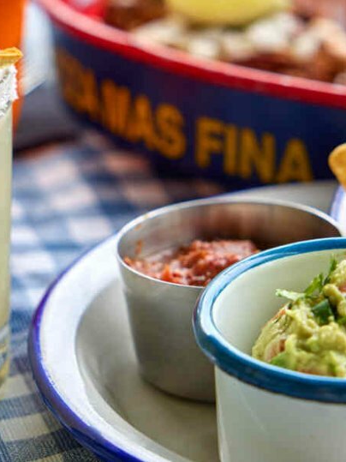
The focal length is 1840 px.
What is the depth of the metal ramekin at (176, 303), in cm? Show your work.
Edge pixels: (118, 234), (340, 234)
Actual size ≈ 6.3 cm
Size in the image = 340 - 118 = 222 px
Depth = focal length · actual size / size in the image = 1840 · 6.3 / 222 = 52.2 cm
